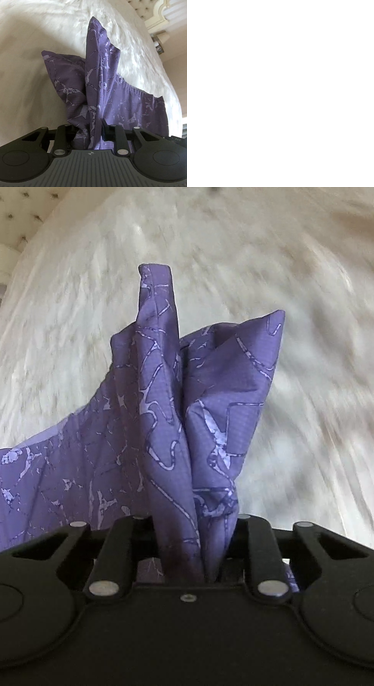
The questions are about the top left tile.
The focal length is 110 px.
(1) Let me know whether the spot at (x=139, y=20) is farther from the camera than 600mm. Format: JSON
Solution: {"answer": true}
(2) Let me know whether the spot at (x=6, y=59) is farther from the camera than 310mm. Format: JSON
Solution: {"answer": false}
(3) Let me know whether the spot at (x=13, y=117) is farther from the camera than 58mm. Format: JSON
Solution: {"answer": true}
(4) Let me know whether the spot at (x=38, y=91) is farther from the camera than 110mm. Format: JSON
Solution: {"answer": true}
(5) Let me know whether the spot at (x=42, y=106) is farther from the camera than 300mm. Format: JSON
Solution: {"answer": false}
(6) Let me know whether the spot at (x=164, y=44) is farther from the camera than 1000mm. Format: JSON
Solution: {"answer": true}
